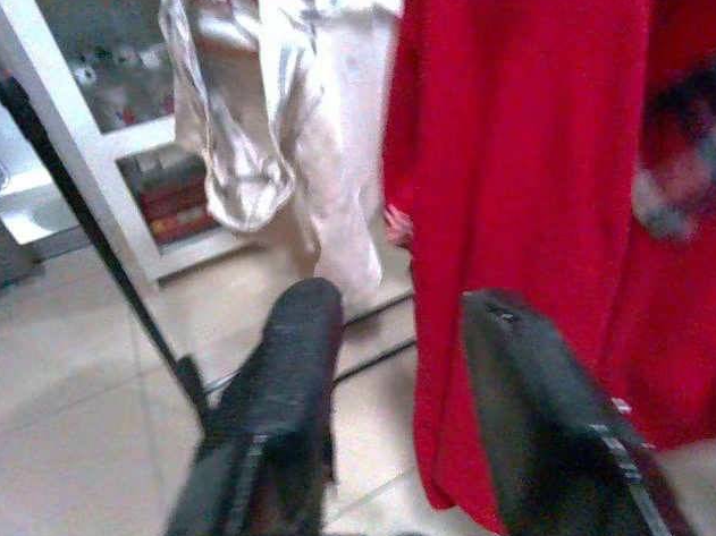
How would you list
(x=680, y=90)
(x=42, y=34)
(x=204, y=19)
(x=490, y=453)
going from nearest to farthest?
(x=490, y=453) → (x=680, y=90) → (x=204, y=19) → (x=42, y=34)

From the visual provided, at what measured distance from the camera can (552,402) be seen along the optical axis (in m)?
0.063

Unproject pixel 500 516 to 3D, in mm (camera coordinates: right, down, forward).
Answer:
(24, 41, 76)

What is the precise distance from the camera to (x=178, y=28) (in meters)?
0.636

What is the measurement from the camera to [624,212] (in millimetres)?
255

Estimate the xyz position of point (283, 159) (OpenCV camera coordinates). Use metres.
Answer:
(-0.100, -0.146, 0.625)

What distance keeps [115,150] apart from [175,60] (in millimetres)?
535

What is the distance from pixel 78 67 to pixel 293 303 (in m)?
1.226

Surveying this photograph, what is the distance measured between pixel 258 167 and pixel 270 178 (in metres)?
0.026

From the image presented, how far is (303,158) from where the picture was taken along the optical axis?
0.629 meters

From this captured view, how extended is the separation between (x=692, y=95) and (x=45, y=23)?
1146mm

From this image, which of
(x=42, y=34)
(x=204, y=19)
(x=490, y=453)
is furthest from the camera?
(x=42, y=34)

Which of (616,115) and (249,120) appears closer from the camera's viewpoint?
(616,115)

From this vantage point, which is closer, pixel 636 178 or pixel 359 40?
pixel 636 178

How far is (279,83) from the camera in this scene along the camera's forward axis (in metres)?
0.550

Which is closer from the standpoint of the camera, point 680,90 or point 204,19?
point 680,90

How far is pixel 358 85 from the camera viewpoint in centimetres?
67.6

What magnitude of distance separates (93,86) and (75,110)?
0.265ft

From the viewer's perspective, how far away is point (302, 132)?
0.610 metres

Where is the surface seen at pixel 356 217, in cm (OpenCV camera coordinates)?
(-0.2, -7.8, 71.5)

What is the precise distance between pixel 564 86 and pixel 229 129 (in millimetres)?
518

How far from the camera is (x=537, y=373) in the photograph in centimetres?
6.7

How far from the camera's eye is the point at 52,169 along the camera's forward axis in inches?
24.67
